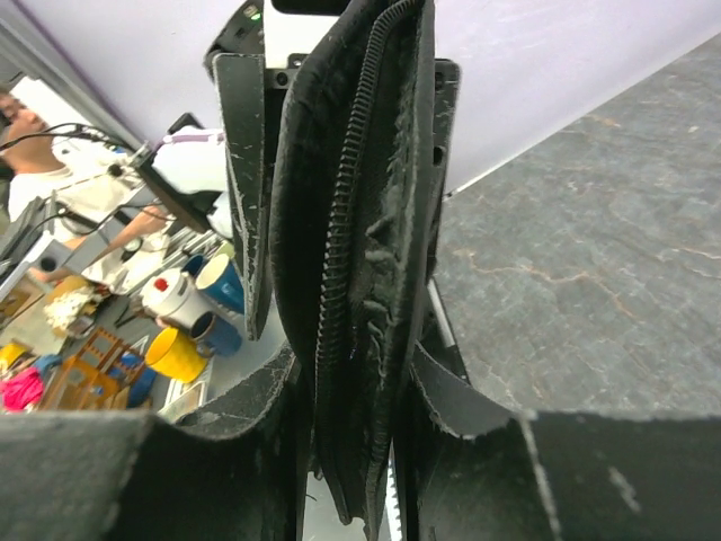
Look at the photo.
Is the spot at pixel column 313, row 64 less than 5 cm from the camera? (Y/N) N
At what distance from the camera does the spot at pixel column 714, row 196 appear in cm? From the look of it, the spot at pixel column 714, row 196 is 47.3 cm from the camera.
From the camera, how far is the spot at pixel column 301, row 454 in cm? From the look of it, the spot at pixel column 301, row 454 is 9.6 cm from the camera.
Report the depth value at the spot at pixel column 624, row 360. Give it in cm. In this image, the depth of the spot at pixel column 624, row 360 is roughly 42.6 cm.
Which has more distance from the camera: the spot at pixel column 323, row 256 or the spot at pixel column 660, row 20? Comparing the spot at pixel column 660, row 20 with the spot at pixel column 323, row 256, the object at greater depth is the spot at pixel column 660, row 20.
